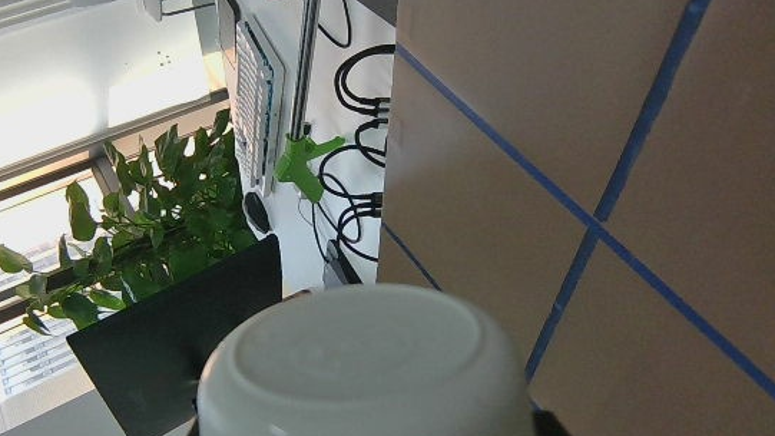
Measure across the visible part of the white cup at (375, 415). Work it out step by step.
True size ≈ 5.6 cm
Edges: (199, 415), (530, 415)
Size in pixels = 530 - 199 = 331 px
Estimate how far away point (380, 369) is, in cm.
10.7
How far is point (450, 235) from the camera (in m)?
0.632
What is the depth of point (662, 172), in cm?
38.0
